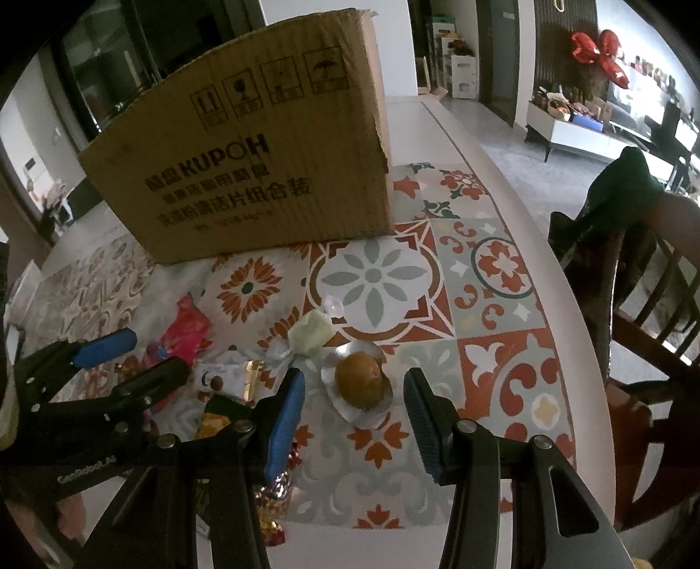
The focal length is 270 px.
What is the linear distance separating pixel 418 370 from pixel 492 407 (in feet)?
0.166

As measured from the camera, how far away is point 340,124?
11.3cm

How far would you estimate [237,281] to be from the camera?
0.191 m

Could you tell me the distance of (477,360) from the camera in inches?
5.19

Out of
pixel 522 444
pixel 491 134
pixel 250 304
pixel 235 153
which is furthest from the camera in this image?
pixel 491 134

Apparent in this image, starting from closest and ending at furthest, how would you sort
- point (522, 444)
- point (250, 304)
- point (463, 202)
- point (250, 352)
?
point (522, 444) → point (250, 352) → point (250, 304) → point (463, 202)

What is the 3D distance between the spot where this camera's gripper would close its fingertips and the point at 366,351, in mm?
19

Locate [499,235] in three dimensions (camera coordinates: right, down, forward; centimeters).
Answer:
(10.8, -4.9, 17.6)

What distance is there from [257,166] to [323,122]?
1.86 inches

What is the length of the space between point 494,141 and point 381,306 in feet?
7.342

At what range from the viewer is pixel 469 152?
247 mm

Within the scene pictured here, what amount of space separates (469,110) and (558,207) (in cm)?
169.7

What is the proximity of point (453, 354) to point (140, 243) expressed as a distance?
0.893 feet

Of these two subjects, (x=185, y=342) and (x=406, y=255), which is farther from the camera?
(x=406, y=255)

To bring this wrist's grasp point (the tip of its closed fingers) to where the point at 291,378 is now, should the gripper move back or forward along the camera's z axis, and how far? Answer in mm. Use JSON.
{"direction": "back", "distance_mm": 24}

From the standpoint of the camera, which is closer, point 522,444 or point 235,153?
point 522,444

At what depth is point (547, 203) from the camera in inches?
47.32

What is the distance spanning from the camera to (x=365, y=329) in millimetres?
153

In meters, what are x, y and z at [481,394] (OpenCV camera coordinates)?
(0.065, 0.047, 0.121)

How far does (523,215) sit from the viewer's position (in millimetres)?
181

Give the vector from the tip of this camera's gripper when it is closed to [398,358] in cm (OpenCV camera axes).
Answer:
(2.2, -0.6, 1.1)

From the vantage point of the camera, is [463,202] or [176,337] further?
[463,202]

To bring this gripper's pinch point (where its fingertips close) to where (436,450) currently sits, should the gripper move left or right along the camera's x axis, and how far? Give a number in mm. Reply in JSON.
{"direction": "right", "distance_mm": 24}

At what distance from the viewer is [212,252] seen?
0.204m

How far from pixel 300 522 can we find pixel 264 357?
97mm

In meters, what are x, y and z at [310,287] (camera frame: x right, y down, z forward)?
(-0.029, -0.009, 0.176)

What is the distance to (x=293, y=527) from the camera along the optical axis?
0.319 feet
